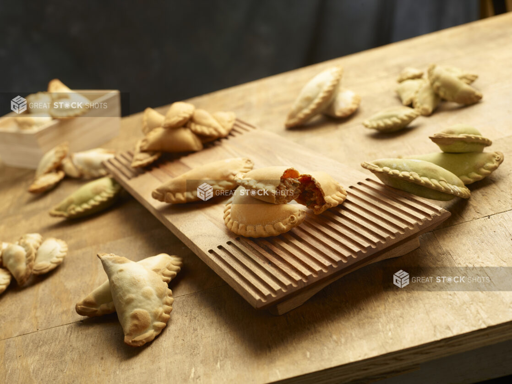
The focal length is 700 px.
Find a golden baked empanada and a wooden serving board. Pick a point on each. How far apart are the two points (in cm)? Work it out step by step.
Golden baked empanada: pixel (105, 296), depth: about 69.0 cm
Wooden serving board: pixel (294, 248), depth: about 66.0 cm
Difference across the image: about 19.2 cm
Depth difference = 69.0 - 66.0 = 3.0 cm
Total distance = sqrt(difference across the image^2 + depth difference^2) = sqrt(19.2^2 + 3.0^2) = 19.4 cm
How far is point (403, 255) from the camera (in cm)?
68.0
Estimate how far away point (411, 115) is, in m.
0.867
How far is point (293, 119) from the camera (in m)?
0.968
